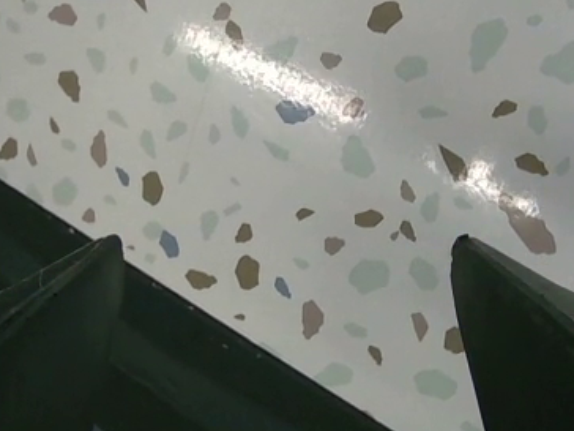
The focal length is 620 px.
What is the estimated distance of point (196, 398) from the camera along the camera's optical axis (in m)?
0.36

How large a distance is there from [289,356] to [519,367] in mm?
223

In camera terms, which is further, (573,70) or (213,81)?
(213,81)

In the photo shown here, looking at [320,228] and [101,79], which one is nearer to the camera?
[320,228]

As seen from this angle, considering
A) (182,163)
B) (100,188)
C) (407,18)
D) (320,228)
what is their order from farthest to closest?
(100,188), (182,163), (320,228), (407,18)

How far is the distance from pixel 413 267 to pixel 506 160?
6.4 centimetres

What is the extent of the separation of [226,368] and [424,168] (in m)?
0.16

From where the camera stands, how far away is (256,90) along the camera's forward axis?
0.30 m

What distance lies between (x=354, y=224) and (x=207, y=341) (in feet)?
0.37

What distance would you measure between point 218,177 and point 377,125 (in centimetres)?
9.0

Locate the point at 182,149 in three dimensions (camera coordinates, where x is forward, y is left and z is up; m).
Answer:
(0.324, 0.055, 0.035)

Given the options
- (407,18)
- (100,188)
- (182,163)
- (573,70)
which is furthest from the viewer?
(100,188)

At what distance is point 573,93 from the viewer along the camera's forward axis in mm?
237

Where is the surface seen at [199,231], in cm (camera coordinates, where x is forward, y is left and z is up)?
(33.2, 4.7, -0.8)

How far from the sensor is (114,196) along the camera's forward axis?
1.157ft

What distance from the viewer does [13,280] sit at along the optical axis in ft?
1.32

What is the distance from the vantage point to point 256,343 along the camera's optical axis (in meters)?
0.33

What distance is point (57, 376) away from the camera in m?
0.11

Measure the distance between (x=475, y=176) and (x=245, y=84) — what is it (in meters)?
0.12

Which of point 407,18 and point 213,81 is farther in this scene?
point 213,81

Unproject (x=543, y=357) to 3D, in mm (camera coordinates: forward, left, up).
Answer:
(101, -41, -23)

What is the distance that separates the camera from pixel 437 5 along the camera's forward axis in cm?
25.0

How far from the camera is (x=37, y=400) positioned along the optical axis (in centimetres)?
10.4
